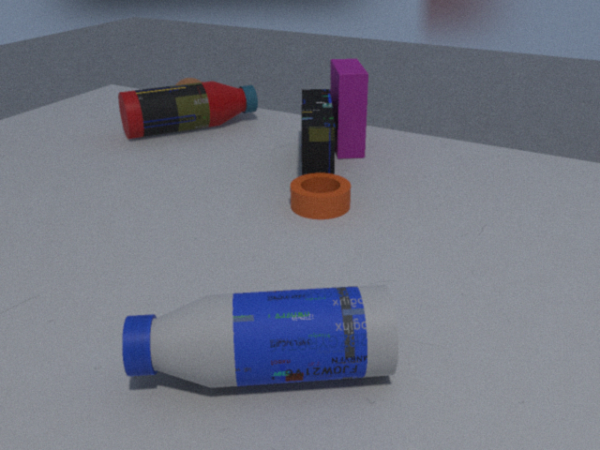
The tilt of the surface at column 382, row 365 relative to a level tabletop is 80°.
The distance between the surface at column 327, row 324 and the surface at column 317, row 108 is 30.0 cm.
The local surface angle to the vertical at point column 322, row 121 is 90°.
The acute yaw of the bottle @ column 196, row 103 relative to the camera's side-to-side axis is 25°.
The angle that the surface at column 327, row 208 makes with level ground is 90°.
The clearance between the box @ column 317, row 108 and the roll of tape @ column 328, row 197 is 0.9 cm.
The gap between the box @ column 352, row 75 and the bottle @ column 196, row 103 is 9.5 cm.
